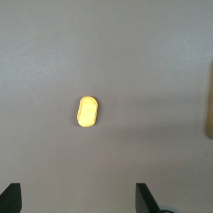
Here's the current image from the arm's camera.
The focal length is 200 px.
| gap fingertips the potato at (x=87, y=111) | 0.427m |
